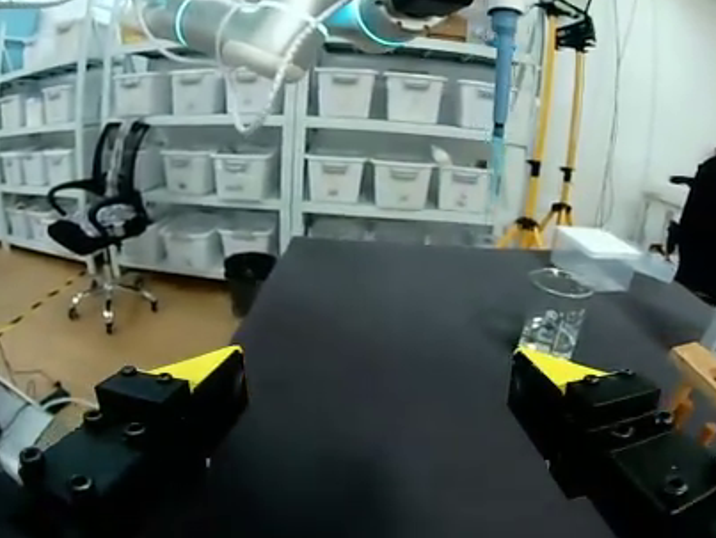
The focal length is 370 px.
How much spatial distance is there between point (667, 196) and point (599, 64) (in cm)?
102.1

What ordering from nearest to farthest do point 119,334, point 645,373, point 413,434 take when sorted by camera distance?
point 413,434 → point 645,373 → point 119,334

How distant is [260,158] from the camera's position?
1660mm

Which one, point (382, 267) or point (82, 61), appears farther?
point (82, 61)

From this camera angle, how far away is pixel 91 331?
146.1 cm

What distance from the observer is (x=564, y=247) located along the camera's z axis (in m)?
0.54

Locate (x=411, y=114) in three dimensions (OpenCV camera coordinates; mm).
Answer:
(246, -719, 1633)

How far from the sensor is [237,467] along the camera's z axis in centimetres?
21.2

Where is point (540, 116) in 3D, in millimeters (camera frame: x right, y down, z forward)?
(851, -694, 1488)

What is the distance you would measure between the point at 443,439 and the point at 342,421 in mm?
75

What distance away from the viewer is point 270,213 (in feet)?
6.99

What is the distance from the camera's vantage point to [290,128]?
1663 mm

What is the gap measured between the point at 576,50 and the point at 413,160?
3.690ft

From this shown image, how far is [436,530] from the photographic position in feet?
0.58

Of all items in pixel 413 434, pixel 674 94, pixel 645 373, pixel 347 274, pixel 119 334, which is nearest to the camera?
pixel 413 434

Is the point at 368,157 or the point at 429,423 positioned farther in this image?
the point at 368,157

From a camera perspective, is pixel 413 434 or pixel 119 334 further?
pixel 119 334

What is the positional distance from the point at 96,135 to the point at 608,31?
3.47 metres

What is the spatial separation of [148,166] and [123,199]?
1.403 ft

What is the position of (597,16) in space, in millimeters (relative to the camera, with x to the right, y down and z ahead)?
(1621, -1658, 1710)

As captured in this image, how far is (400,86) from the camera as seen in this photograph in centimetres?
156.4

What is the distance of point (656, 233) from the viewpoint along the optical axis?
7.009 feet

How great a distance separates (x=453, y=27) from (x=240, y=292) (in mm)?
1708
